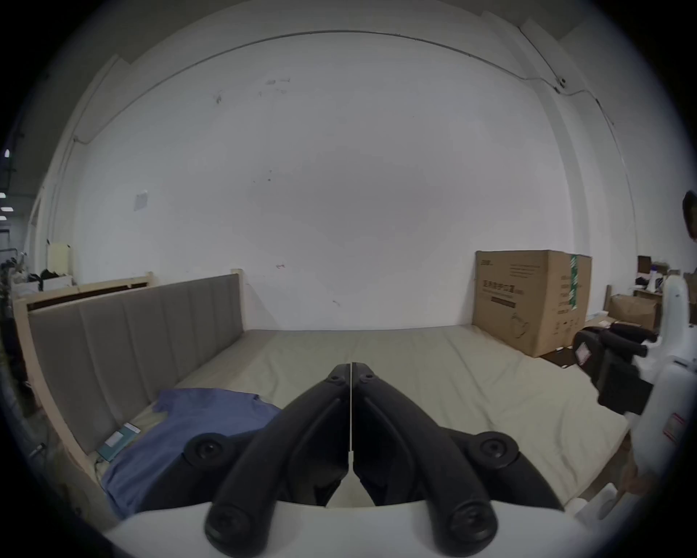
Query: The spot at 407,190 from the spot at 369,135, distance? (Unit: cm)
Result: 44 centimeters
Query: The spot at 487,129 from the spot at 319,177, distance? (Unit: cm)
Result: 138 centimeters
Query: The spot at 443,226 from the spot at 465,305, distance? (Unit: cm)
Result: 54 centimeters
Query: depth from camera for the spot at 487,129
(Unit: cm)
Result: 108 centimeters
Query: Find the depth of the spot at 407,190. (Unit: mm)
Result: 1146 millimeters
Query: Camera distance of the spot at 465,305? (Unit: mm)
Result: 1235 millimeters
